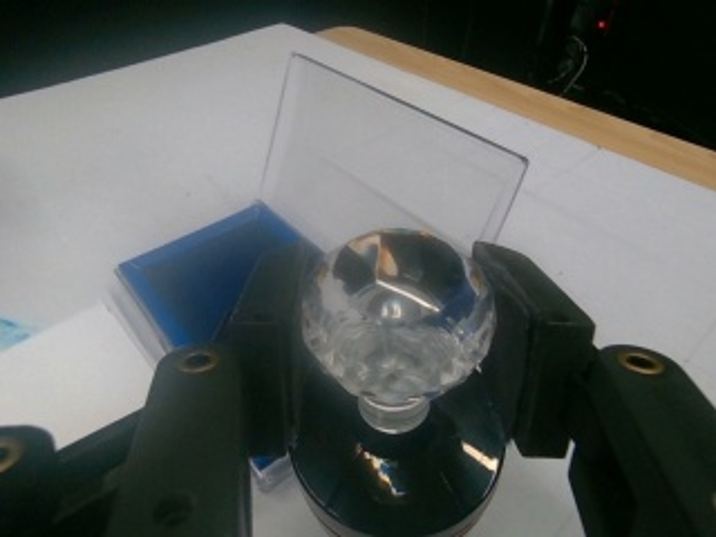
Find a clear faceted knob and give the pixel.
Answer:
(394, 303)

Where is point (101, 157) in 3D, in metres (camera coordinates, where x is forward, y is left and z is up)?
(0.346, 0.185, 0.080)

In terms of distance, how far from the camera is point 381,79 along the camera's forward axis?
0.452 meters

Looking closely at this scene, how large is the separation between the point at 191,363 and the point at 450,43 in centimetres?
151.0

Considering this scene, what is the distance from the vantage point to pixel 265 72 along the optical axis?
46.3 cm

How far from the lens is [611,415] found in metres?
0.063

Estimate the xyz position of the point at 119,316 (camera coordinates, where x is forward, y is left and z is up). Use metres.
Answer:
(0.234, 0.116, -0.023)

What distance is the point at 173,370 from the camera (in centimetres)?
6.8

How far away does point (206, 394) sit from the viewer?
63 mm

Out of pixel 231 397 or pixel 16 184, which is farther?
pixel 16 184

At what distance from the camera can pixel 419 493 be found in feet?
0.291

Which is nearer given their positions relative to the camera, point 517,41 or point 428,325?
point 428,325

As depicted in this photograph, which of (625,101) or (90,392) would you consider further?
(625,101)

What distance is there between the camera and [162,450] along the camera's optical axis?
2.10 inches

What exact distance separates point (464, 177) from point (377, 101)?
55 millimetres

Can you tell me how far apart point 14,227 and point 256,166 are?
0.497 ft

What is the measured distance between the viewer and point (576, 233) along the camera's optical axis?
11.18 inches

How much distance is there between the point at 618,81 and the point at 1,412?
2.043 m
